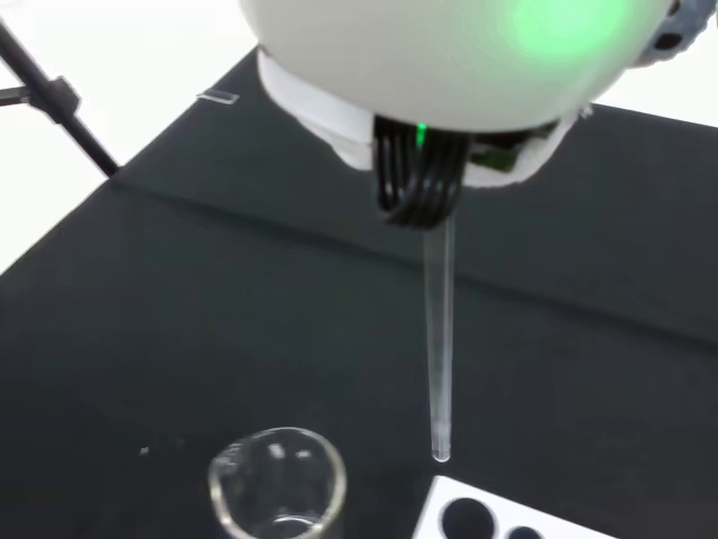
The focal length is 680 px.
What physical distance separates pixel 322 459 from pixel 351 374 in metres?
0.152

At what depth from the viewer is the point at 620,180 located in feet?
2.324

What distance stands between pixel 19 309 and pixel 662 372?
52.6 cm

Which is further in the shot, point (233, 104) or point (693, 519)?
point (233, 104)

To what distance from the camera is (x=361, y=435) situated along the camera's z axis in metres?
0.497

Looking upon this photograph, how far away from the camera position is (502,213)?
2.205 feet

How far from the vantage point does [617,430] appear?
500mm

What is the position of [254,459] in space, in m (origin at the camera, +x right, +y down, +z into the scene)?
(-0.061, 0.107, 0.390)

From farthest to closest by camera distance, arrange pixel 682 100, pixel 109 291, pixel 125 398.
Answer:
pixel 682 100
pixel 109 291
pixel 125 398

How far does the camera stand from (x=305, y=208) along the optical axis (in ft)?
2.223

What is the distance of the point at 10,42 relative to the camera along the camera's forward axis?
2.144 feet

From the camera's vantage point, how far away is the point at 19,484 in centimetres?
47.0

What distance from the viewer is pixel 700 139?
2.485 feet

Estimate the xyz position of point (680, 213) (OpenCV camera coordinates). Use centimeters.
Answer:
(30.8, -5.5, 66.9)

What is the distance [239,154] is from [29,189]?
212 mm

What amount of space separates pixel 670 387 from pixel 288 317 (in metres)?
0.305

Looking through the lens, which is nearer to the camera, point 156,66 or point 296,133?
point 296,133
